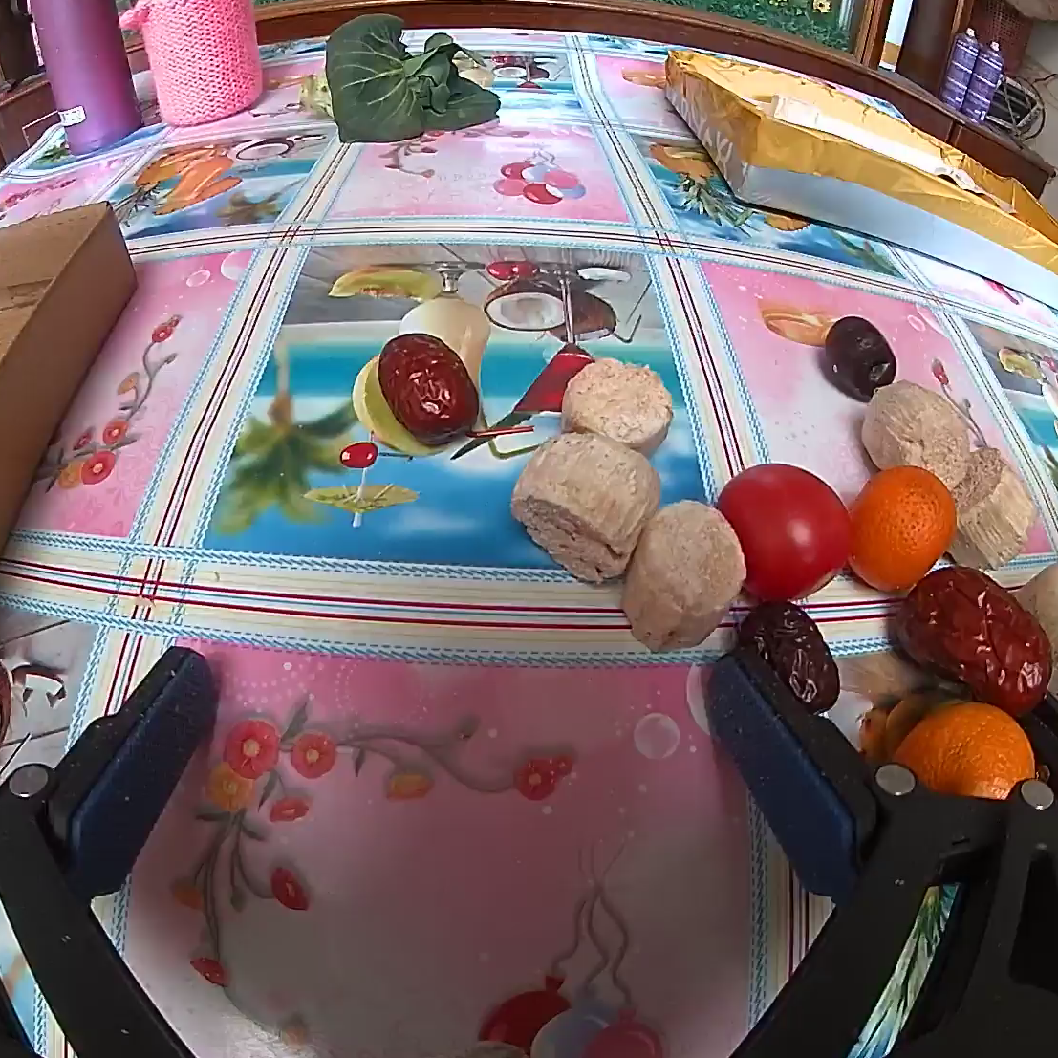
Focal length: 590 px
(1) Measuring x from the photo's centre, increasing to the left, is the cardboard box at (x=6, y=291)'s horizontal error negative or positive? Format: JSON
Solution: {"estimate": "positive"}
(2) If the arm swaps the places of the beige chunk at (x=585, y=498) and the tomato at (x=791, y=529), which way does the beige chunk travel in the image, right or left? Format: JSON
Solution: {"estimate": "right"}
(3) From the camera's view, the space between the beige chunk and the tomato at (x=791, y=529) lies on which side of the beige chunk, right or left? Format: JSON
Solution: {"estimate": "right"}
